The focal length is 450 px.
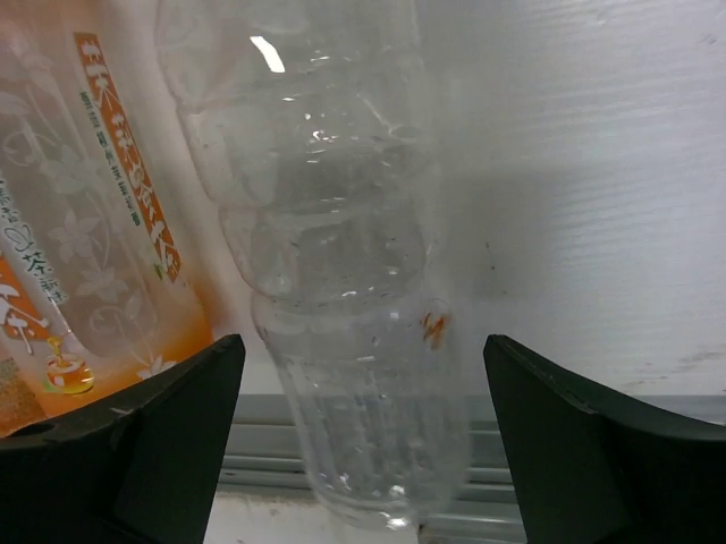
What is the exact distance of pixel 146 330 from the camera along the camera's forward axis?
15.2 cm

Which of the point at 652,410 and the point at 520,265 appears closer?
the point at 652,410

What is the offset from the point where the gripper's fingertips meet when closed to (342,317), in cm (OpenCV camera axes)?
(-0.9, -0.5, 3.8)

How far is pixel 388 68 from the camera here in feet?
0.445

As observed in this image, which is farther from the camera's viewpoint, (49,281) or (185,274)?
(185,274)

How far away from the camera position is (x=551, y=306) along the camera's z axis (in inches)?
6.46

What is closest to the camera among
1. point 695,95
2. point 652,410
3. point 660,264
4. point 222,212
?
point 652,410

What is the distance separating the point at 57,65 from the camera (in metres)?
0.125

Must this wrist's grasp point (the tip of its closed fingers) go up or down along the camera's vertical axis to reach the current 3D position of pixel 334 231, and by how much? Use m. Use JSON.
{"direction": "up", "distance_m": 0.040}

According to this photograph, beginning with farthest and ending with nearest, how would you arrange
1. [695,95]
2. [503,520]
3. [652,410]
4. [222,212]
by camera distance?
[503,520]
[222,212]
[695,95]
[652,410]

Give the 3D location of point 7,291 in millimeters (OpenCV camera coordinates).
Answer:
(-108, 5, 131)

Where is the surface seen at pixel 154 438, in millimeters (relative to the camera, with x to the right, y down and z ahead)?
(-43, 33, 89)

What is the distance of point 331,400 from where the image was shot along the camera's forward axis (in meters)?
0.215

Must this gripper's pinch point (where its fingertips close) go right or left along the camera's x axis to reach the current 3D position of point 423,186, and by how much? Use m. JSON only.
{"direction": "right", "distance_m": 0.021}

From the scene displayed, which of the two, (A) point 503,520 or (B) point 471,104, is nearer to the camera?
(B) point 471,104

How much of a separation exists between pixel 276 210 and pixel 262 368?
0.275ft

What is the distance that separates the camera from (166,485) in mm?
94

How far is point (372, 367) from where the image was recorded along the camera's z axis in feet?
0.649

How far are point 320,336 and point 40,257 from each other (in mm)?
105

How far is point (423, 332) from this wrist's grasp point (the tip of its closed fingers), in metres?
0.042

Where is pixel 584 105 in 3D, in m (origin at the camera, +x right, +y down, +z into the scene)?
(0.063, -0.050, 0.130)

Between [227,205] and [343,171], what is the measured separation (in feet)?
0.162

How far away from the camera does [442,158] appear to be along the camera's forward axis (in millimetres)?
146

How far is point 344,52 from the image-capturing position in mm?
136

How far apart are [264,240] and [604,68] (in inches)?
5.00

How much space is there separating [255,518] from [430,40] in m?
0.277

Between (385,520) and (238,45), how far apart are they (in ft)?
0.785
